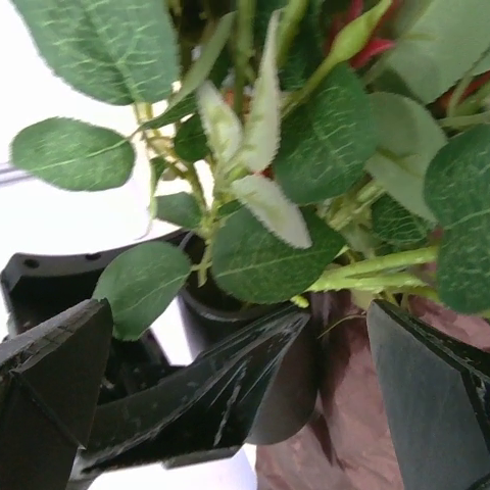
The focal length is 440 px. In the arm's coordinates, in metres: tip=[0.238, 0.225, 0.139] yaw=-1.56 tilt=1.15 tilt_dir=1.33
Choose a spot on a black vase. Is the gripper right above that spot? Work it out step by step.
Black vase: at (216, 313)
Where the gripper would land: (321, 281)
Offset right in the picture: about -0.048 m
Offset up in the picture: about -0.049 m
Picture right, in the arm's axes = (cos(yaw), sin(yaw)) = (cos(-1.56), sin(-1.56)) = (0.011, -1.000)
Picture up, in the arm's axes = (-sin(yaw), cos(yaw)) = (1.000, 0.011)
Move = offset right * picture right + offset up * picture up = -0.048 * (0.011, -1.000) + (-0.049) * (1.000, 0.011) = (-0.050, 0.047) m
Goal = tip + move = (0.238, 0.225) + (-0.050, 0.047) = (0.188, 0.272) m
Length of the move = sqrt((-0.050)^2 + 0.047^2) = 0.069 m
Lined up (within 0.02 m)? 0.069 >= 0.02, so no
